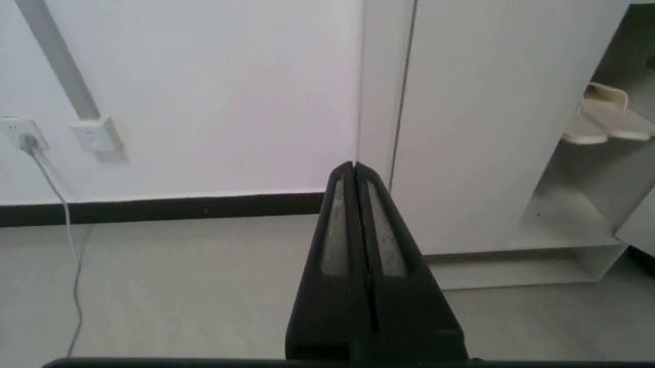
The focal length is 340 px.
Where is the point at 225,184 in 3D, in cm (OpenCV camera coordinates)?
(-20.3, -0.6, 69.2)

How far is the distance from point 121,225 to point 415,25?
2.322 feet

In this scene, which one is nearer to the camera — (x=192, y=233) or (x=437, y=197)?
(x=437, y=197)

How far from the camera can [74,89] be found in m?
0.542

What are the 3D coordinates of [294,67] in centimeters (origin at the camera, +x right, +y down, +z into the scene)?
(-4.9, -20.0, 55.9)

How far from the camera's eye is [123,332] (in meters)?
0.567

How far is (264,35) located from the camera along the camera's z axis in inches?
20.71

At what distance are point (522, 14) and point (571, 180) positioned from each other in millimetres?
475

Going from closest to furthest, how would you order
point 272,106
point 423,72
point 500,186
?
point 423,72
point 500,186
point 272,106

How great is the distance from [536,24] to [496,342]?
0.498 m

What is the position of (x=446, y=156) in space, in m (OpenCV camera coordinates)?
(0.153, -0.038, 0.413)

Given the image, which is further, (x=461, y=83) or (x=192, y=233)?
(x=192, y=233)

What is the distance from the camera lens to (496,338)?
568mm

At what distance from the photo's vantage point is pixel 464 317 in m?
0.590

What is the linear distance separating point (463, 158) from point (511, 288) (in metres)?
0.372

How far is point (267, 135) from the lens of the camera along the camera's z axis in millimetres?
632

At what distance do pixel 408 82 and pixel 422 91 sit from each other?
0.020 m

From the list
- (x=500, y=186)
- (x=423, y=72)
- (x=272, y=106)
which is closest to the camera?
(x=423, y=72)

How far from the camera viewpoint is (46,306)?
60.2cm

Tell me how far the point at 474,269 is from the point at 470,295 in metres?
0.050

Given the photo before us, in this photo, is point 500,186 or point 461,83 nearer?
point 461,83

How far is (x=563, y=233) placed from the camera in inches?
22.51

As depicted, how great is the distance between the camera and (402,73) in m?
0.345
